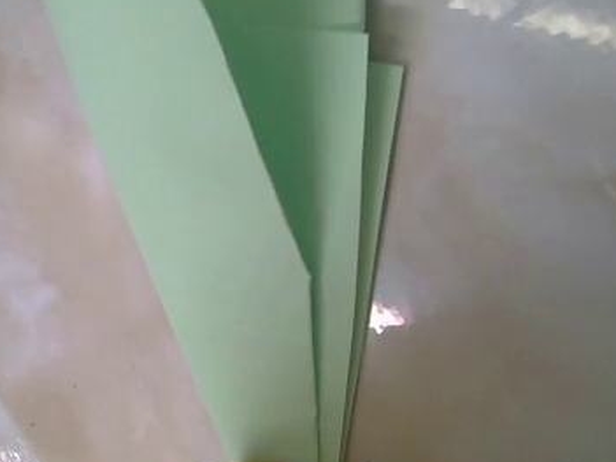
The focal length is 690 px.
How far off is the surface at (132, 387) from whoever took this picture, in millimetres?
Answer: 107 mm.
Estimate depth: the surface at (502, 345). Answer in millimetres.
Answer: 72 mm.
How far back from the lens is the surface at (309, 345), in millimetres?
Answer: 83 mm.
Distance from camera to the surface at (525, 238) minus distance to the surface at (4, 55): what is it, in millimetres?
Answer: -42 mm.
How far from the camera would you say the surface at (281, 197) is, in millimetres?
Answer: 82 mm.
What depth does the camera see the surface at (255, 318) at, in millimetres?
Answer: 88 mm.
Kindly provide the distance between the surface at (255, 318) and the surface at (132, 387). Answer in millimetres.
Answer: 32 mm.
